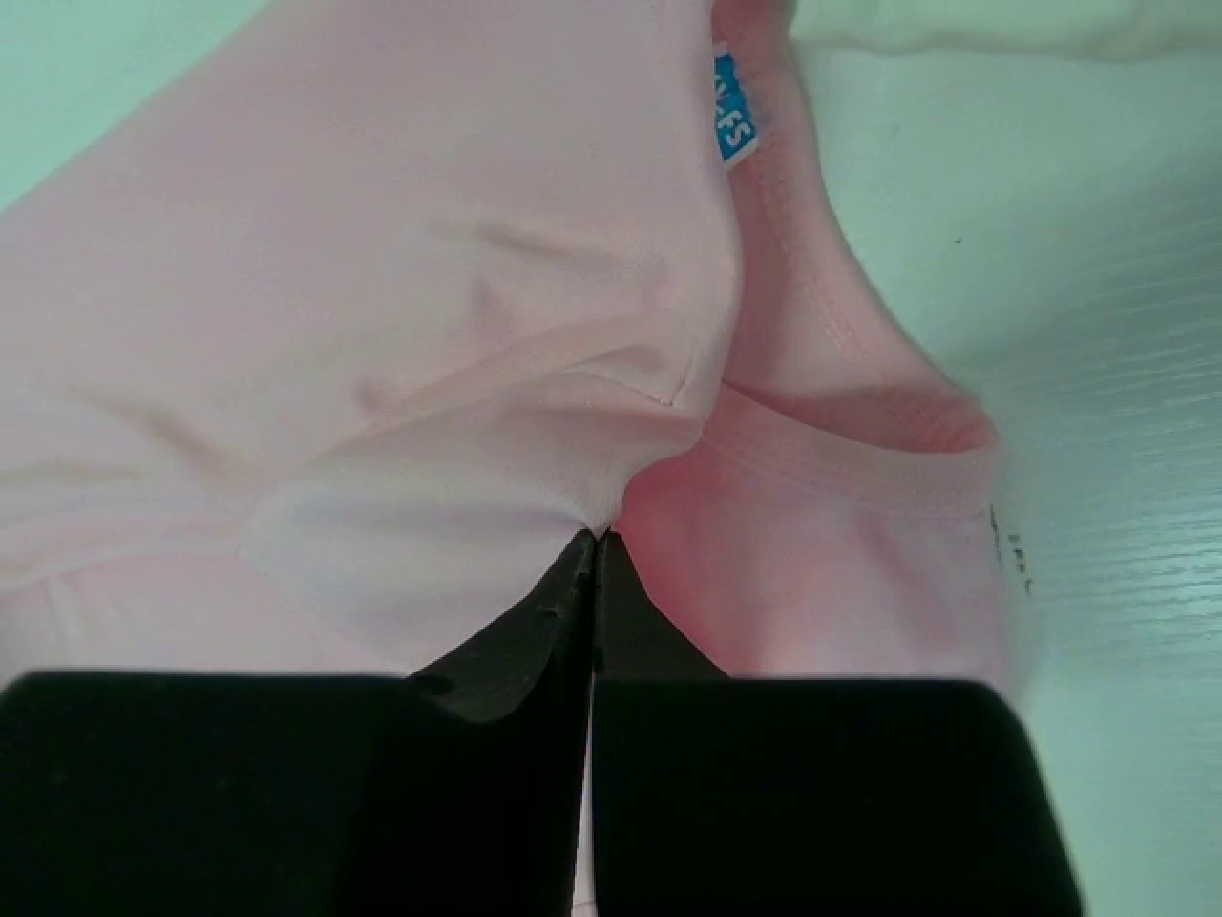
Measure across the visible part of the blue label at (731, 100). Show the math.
True size ≈ 2.1 cm
Edge pixels: (725, 50), (740, 159)
Size in pixels = √((740 - 725)² + (159 - 50)²) = 110 px
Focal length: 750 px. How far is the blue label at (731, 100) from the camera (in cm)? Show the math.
Depth = focal length × true size / size in pixels = 750 × 2.1 / 110 = 14.3 cm
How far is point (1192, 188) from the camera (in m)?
0.13
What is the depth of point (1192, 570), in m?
0.15
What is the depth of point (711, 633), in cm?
19.2
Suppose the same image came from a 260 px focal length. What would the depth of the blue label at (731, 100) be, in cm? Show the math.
Depth = focal length × true size / size in pixels = 260 × 2.1 / 110 = 5.0 cm
